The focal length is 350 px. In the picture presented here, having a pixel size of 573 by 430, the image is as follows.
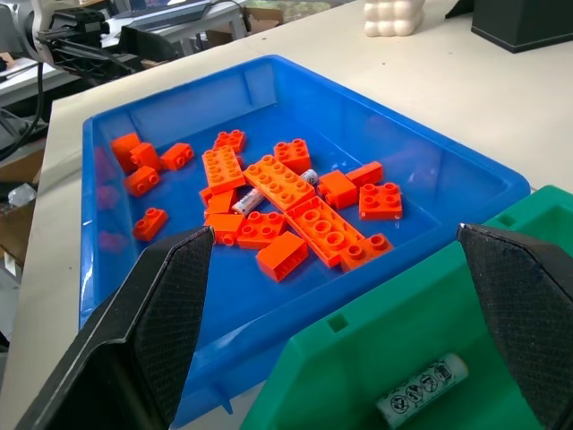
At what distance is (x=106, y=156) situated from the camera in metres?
0.349

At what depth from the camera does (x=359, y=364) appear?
141mm

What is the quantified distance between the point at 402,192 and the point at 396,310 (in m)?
0.153

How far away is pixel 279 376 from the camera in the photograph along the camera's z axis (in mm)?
130

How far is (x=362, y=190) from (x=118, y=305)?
0.230 meters

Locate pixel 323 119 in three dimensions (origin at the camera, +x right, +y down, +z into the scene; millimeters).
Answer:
(39, -93, 345)

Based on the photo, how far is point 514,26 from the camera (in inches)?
17.23

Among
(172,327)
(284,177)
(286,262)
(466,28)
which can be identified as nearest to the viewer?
(172,327)

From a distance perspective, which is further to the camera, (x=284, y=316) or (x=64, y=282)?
(x=64, y=282)

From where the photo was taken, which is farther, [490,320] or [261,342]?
[261,342]

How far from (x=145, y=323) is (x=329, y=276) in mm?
176

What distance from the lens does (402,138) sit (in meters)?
0.247

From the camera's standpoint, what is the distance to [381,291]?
0.138 metres

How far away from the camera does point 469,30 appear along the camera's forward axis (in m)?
0.554

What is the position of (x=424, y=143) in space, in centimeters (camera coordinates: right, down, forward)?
(9.2, -4.6, 22.9)

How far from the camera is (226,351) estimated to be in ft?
0.476

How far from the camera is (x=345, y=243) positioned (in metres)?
0.232

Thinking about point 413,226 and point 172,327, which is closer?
point 172,327

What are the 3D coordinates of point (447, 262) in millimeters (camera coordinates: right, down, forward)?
(66, 19, 142)

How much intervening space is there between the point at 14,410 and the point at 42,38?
313mm

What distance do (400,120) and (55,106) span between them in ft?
2.226

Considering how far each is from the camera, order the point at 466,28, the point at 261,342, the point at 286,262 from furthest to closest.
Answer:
the point at 466,28 → the point at 286,262 → the point at 261,342

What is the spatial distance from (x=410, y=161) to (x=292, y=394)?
0.180m
